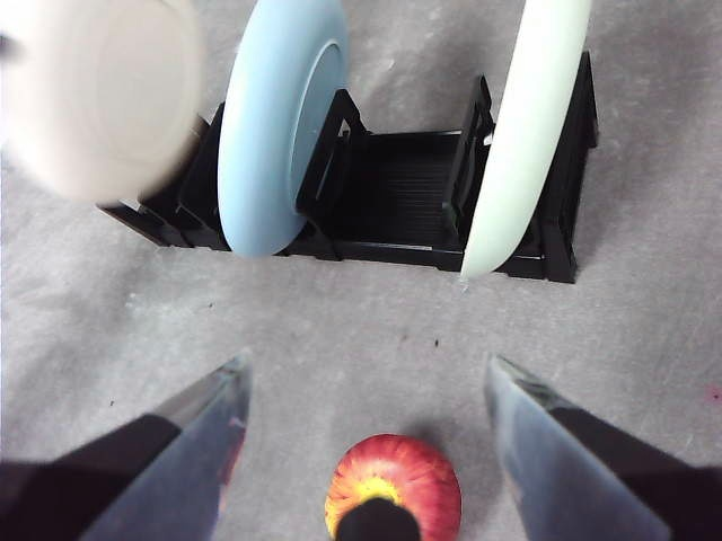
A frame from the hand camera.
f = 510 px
(1) Say whether the arm needs to shift left or right to align with the apple near (392, 488).
Solution: right
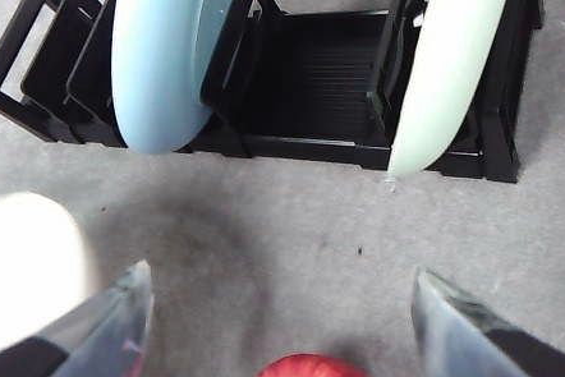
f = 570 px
(2) Say whether the arm needs to shift left or right to align with the blue plate near (183, 7).
Solution: left
